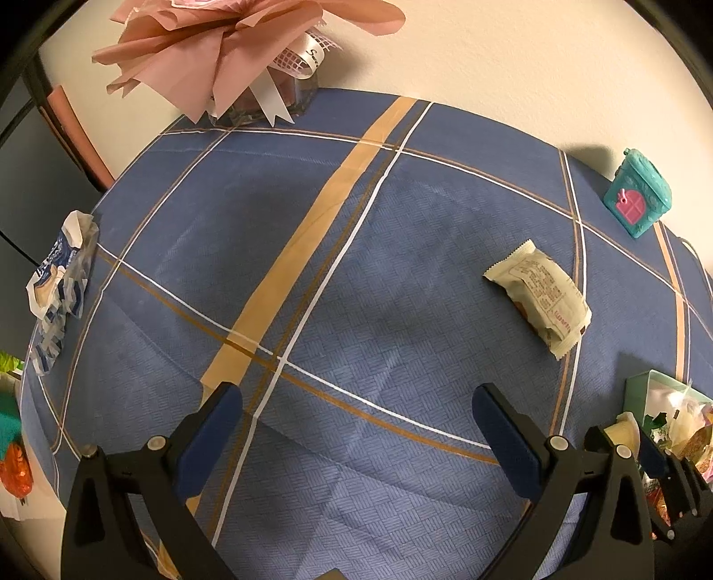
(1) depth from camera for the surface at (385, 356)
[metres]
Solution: Estimated at 0.168m.
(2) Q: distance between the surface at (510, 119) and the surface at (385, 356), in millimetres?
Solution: It's about 359mm.
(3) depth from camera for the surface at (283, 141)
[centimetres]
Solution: That's 26.4cm.
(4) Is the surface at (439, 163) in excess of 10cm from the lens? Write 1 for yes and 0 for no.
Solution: 1
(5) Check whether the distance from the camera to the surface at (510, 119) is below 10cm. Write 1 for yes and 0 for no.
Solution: 0
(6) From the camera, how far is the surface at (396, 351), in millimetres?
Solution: Close to 169mm.
